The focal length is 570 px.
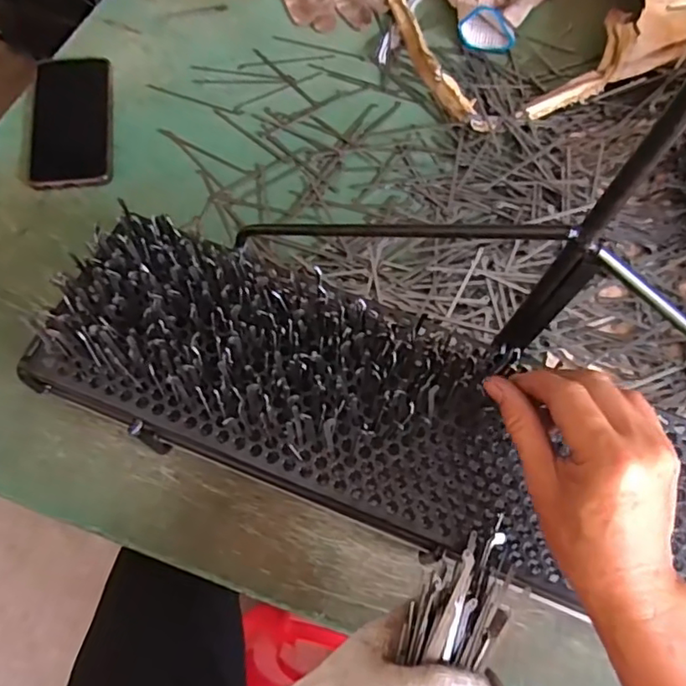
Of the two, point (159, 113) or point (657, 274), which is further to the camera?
point (159, 113)

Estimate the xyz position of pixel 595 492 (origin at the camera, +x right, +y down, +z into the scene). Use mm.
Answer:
(114, 68, 253)

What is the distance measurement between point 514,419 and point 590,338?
249mm

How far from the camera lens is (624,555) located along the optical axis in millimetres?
256

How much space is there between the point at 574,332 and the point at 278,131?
0.360 metres

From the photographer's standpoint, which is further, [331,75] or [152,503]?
[331,75]

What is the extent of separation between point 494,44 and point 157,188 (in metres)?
0.418

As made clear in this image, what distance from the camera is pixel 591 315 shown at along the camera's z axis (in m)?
0.512

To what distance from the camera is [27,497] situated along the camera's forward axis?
0.435 metres

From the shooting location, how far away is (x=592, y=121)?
613 mm

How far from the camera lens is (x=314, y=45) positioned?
0.652m

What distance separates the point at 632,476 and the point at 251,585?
0.284 meters

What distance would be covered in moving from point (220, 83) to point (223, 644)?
21.98 inches

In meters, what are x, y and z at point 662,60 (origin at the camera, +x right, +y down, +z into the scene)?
(0.352, -0.311, 0.611)

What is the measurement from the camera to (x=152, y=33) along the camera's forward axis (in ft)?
2.134

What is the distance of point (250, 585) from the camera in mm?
417

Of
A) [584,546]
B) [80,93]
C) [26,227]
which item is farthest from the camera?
[80,93]

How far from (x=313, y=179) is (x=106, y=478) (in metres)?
0.334

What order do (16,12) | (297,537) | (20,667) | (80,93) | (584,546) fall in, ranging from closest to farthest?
(584,546) < (297,537) < (80,93) < (20,667) < (16,12)

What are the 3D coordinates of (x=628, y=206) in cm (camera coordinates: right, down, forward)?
(29.0, -13.8, 56.5)

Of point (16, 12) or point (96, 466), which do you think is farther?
point (16, 12)

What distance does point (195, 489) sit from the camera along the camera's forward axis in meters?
0.441

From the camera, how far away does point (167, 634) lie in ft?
1.591
